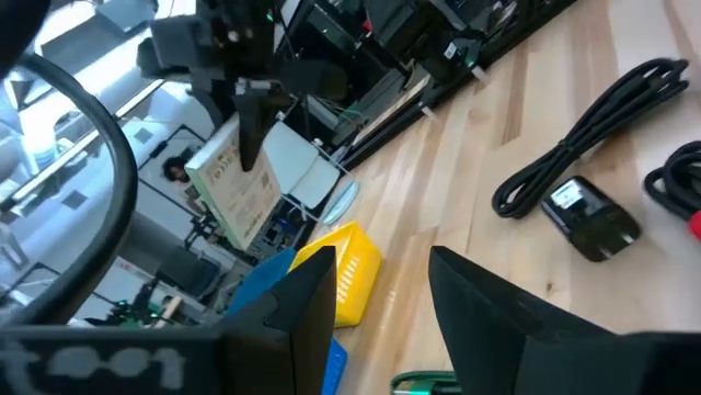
Camera distance of the surface at (240, 121)?
1) 0.09 meters
2) 0.17 meters
3) 0.60 meters
4) 0.32 meters
4) 0.32 meters
What is the distance between the surface at (175, 309) and the surface at (497, 341), measured point to point?
1) 1.55 meters
2) 3.09 meters
2) 3.09 meters
Which of the surface at (497, 341) or the surface at (55, 169) is the shorter distance from the camera?
1) the surface at (497, 341)
2) the surface at (55, 169)
1) the surface at (497, 341)
between the surface at (184, 132) and the surface at (175, 309) which is further from camera
1) the surface at (184, 132)
2) the surface at (175, 309)
1) the surface at (184, 132)
